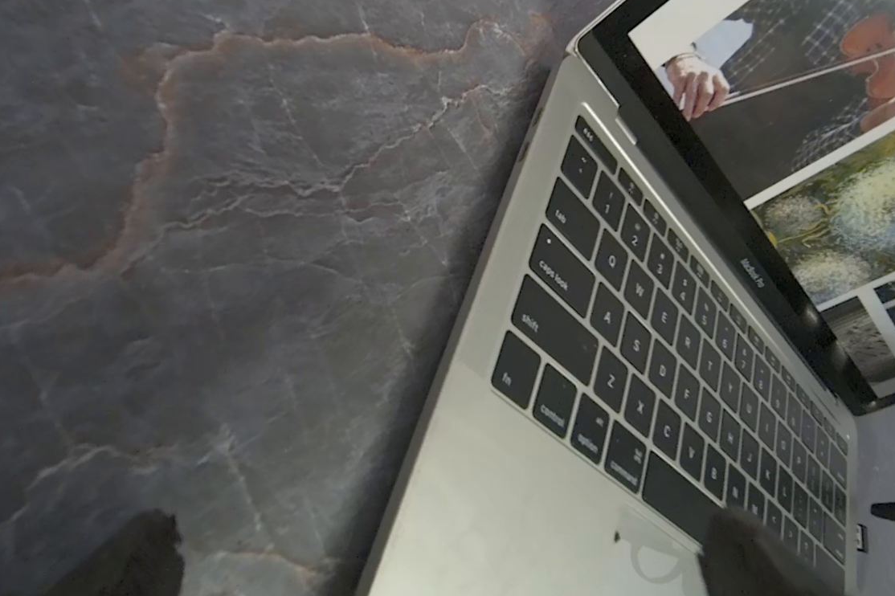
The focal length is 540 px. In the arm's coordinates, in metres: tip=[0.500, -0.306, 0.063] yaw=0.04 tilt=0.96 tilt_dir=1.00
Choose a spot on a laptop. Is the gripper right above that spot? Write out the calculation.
Laptop: at (650, 385)
Where the gripper would land: (321, 508)
Gap right in the image ≈ 0.133 m
Gap up in the image ≈ 0.026 m
Image right, in the arm's axes = (cos(yaw), sin(yaw)) = (cos(0.04), sin(0.04)) = (0.999, 0.040)
Image up, in the arm's axes = (-sin(yaw), cos(yaw)) = (-0.040, 0.999)
Move = gap right * image right + gap up * image up = 0.133 * (0.999, 0.040) + 0.026 * (-0.040, 0.999) = (0.132, 0.031) m
Target = tip + move = (0.500, -0.306) + (0.132, 0.031) = (0.632, -0.275) m
Distance to move = sqrt(0.132^2 + 0.031^2) = 0.136 m
Lined up (within 0.02 m)? 0.136 >= 0.02, so no
